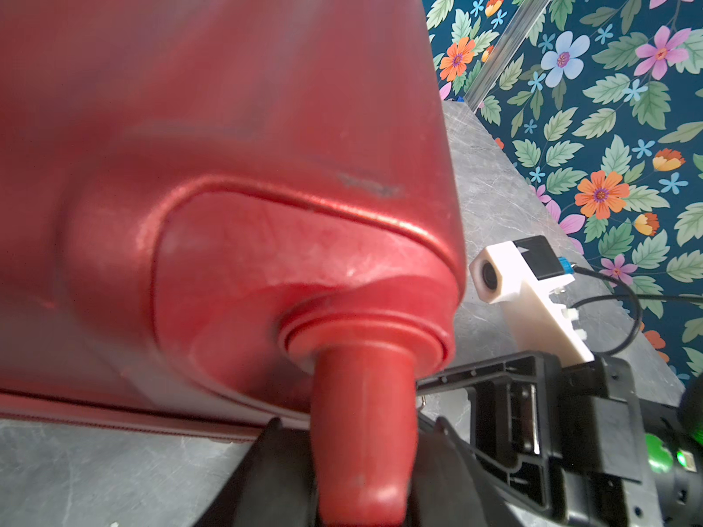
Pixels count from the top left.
front-most of pixel (273, 57), pixel (588, 205): pixel (273, 57)
depth to pixel (647, 80) (centimetres): 48
distant one of pixel (495, 176), pixel (434, 273): pixel (495, 176)
camera-to-pixel (549, 233) distance (centimetres): 56
Euclidean distance pixel (273, 57) to pixel (494, 290) (centimetres): 17
depth to pixel (494, 290) (centimetres): 19
